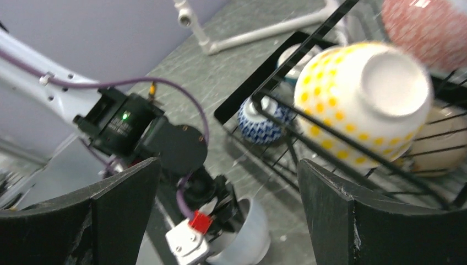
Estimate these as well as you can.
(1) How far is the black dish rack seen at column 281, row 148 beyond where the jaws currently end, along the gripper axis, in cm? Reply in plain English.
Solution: Along where the gripper points, the separation between its tips and the black dish rack seen at column 281, row 148 is 20.7 centimetres.
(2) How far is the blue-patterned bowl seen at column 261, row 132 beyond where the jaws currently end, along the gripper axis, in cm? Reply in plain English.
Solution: Along where the gripper points, the separation between its tips and the blue-patterned bowl seen at column 261, row 132 is 21.6 centimetres.
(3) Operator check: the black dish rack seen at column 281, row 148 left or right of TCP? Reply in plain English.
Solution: To reach the black dish rack seen at column 281, row 148, the hand has to go right.
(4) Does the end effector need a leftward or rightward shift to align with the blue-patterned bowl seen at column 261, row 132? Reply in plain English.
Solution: The side of the gripper that the blue-patterned bowl seen at column 261, row 132 is on is the right.
